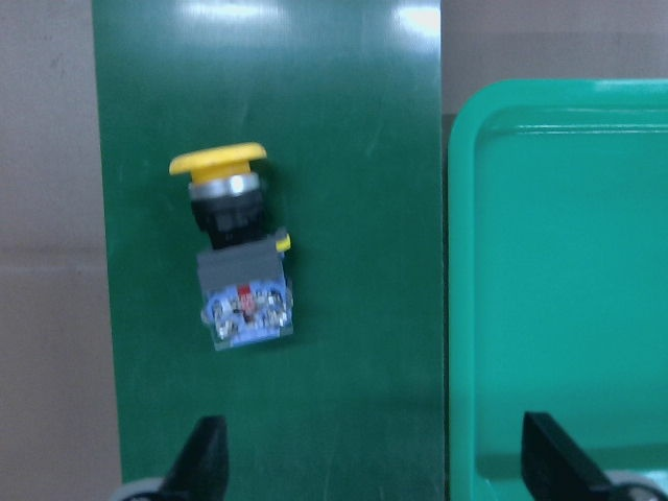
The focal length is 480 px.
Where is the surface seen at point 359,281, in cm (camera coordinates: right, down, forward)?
(0.9, 1.5, 21.7)

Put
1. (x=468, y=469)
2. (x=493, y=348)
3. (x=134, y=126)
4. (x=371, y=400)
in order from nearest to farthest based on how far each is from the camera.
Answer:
(x=134, y=126) → (x=371, y=400) → (x=468, y=469) → (x=493, y=348)

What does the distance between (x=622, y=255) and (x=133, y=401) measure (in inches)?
11.31

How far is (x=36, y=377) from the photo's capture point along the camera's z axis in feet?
0.934

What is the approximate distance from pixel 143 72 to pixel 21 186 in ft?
0.425

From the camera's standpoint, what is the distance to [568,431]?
0.308 metres

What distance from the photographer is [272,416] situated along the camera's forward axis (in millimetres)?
221

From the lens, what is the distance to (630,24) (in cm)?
29.0

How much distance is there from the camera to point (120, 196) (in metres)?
0.205

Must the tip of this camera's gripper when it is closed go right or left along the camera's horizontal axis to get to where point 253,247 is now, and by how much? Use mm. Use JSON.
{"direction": "left", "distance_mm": 46}

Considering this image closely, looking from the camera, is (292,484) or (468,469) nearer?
(292,484)

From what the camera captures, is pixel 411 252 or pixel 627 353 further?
pixel 627 353

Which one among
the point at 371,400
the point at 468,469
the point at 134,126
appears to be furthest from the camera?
the point at 468,469

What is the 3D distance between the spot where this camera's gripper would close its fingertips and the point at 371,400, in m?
0.065

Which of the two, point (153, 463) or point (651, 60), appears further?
point (651, 60)

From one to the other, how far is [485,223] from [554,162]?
0.183ft

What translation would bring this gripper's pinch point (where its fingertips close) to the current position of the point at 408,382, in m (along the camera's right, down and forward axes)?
(0.021, 0.003, 0.064)

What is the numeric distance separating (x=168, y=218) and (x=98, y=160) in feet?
0.331

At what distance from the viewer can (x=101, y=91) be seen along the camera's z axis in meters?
0.200

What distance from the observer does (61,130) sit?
273 millimetres

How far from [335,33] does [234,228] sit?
0.093m

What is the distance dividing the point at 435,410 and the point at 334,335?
6.0 cm

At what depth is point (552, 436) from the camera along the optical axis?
128mm

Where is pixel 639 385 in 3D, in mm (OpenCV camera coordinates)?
(192, 89, 308)

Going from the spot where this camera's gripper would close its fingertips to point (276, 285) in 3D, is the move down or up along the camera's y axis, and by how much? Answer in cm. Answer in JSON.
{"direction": "up", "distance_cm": 4.5}

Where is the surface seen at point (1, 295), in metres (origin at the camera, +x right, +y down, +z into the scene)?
(-0.197, 0.028, 0.279)

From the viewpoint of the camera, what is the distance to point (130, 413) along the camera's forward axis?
8.46 inches
